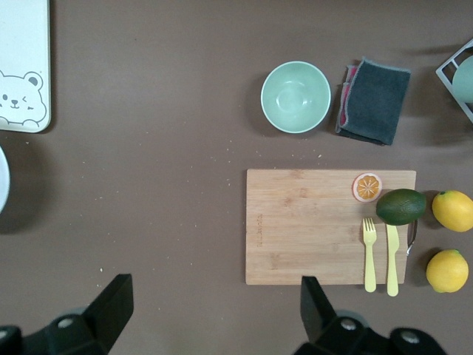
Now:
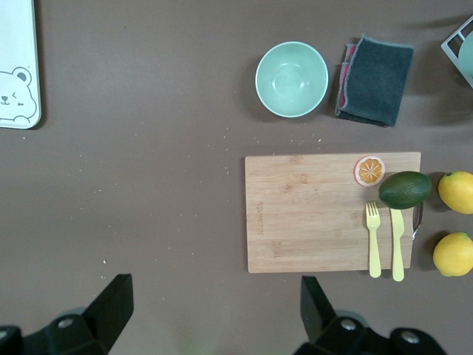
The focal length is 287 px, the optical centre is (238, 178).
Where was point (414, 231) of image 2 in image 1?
[409, 247]
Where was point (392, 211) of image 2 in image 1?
[388, 227]
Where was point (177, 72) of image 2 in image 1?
[184, 84]
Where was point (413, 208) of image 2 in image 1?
[408, 225]
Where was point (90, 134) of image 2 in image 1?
[94, 142]
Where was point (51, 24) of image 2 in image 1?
[62, 33]
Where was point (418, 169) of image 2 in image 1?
[413, 187]
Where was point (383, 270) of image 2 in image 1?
[378, 284]
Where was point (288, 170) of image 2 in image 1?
[289, 184]
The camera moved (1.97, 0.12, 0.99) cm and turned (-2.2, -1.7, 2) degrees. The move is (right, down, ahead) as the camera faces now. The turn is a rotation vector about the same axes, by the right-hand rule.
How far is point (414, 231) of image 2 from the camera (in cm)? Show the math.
In image 1: (409, 247)
Lens distortion: small
With the camera's turn undone = (409, 247) rotated by (2.2, 1.7, -2) degrees = (421, 230)
Disparity in x = 421 - 414 = 7 px, too small to triangulate
Estimated depth ~ 56.5 cm
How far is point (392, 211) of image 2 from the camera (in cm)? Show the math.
In image 1: (388, 227)
Lens distortion: small
With the camera's turn undone = (388, 227) rotated by (2.2, 1.7, -2) degrees = (400, 211)
Disparity in x = 400 - 392 = 8 px, too small to triangulate
Estimated depth ~ 54.6 cm
